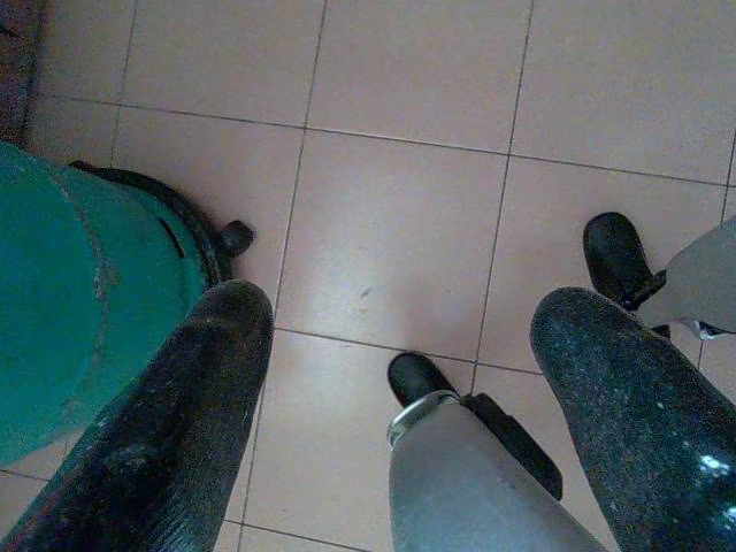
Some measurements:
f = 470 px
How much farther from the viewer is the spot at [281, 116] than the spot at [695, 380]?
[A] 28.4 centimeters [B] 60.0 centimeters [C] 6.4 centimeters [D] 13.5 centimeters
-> [B] 60.0 centimeters
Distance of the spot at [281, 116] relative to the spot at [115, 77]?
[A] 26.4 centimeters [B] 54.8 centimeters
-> [A] 26.4 centimeters
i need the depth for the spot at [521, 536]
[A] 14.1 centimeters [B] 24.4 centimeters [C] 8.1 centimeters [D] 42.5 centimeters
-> [A] 14.1 centimeters
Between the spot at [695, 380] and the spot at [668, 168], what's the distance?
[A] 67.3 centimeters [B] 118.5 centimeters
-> [A] 67.3 centimeters
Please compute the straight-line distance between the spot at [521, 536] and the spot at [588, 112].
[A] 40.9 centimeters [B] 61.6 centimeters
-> [B] 61.6 centimeters
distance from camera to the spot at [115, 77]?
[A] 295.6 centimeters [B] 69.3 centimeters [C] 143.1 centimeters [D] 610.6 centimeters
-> [B] 69.3 centimeters
